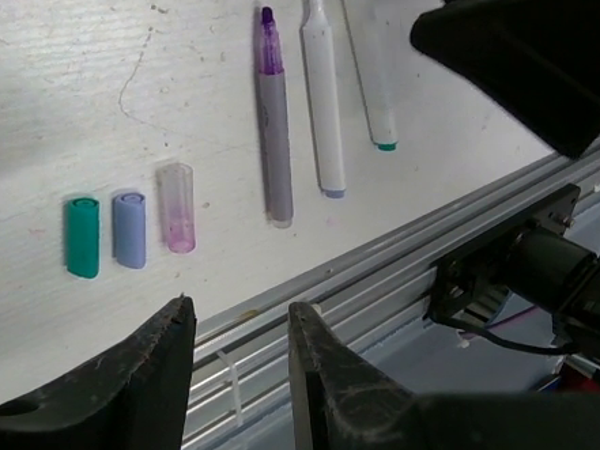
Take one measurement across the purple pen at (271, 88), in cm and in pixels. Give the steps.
Physical span ~ 10.5 cm
Opposite edges: (266, 7), (282, 228)
Span in pixels = sqrt((282 - 266)**2 + (228 - 7)**2) = 222 px
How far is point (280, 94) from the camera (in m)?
0.227
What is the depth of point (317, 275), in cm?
33.1
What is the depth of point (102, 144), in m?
0.200
